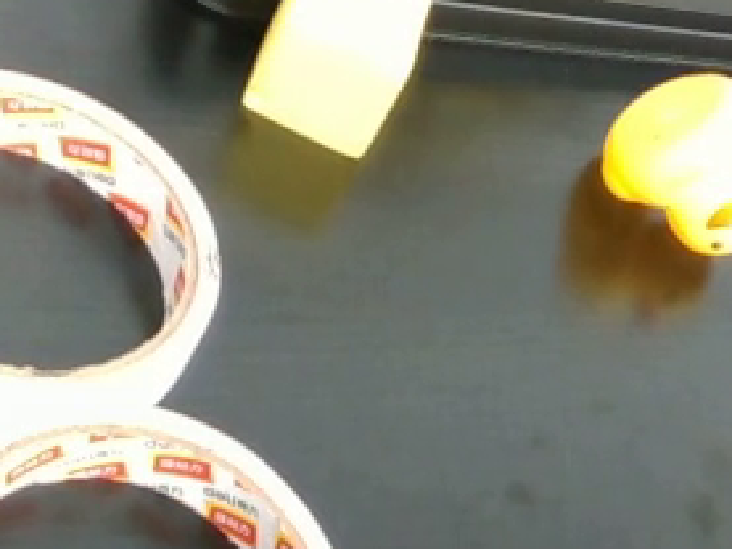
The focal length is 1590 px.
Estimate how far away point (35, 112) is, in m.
0.395
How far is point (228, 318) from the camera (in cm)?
40.8
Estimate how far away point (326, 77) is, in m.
0.442
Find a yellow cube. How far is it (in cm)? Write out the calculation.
Position in the image: (334, 62)
Edge pixels: (276, 19), (404, 80)
Apparent span = √((404 - 276)² + (80 - 19)²) = 142 px
Actual span ≈ 3.9 cm
Depth = focal length · actual span / apparent span = 1590 · 3.9 / 142 = 43.7 cm
